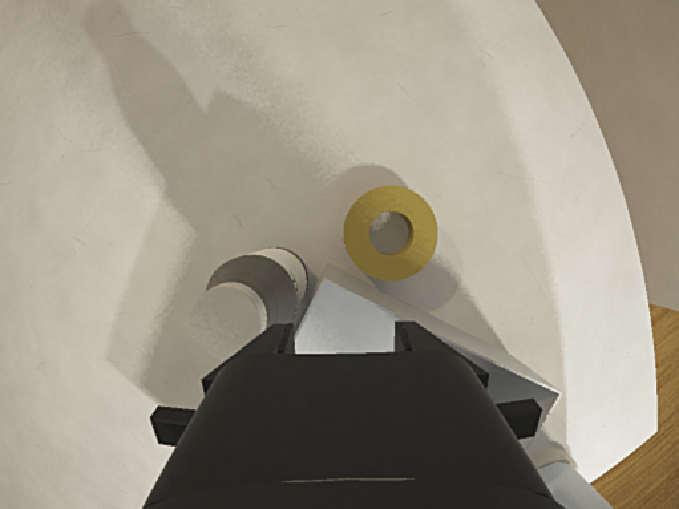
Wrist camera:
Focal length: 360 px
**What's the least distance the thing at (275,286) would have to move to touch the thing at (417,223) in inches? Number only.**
1.3

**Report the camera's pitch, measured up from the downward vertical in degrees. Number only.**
4

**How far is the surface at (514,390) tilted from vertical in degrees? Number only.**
0

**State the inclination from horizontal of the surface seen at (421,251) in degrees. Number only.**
0

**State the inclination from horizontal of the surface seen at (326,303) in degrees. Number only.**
0

